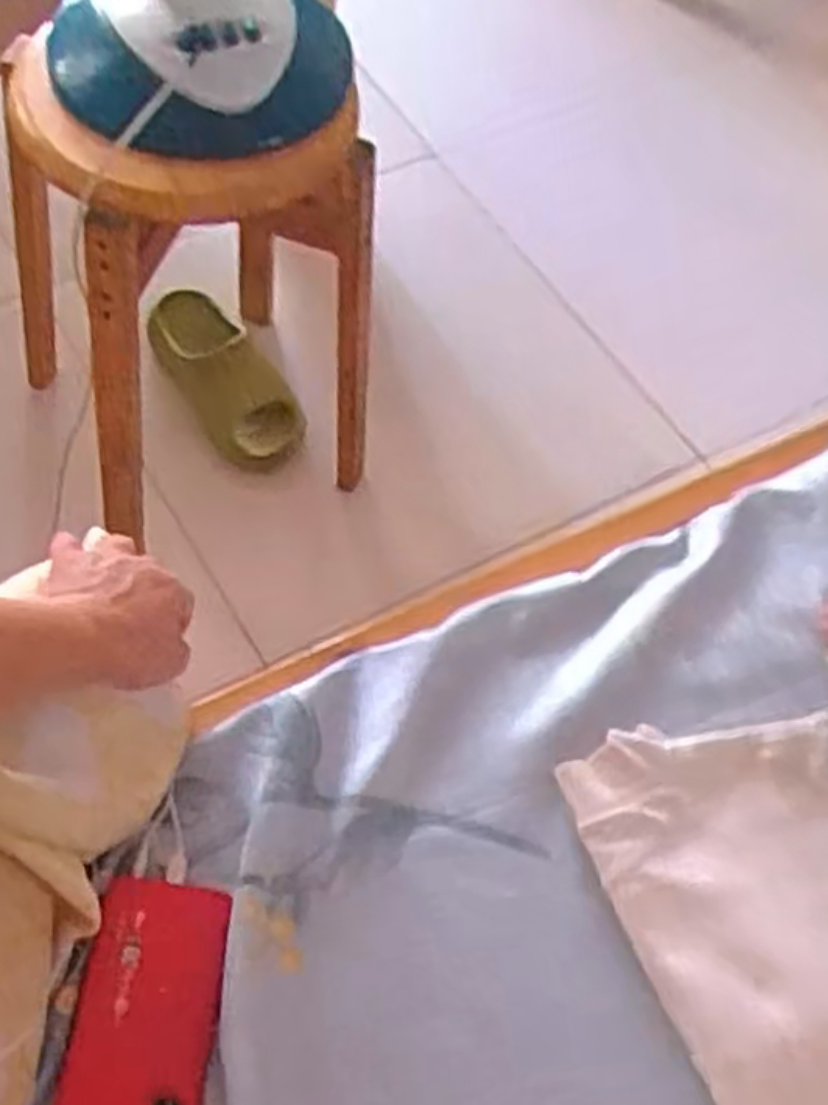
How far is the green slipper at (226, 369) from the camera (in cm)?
130.7
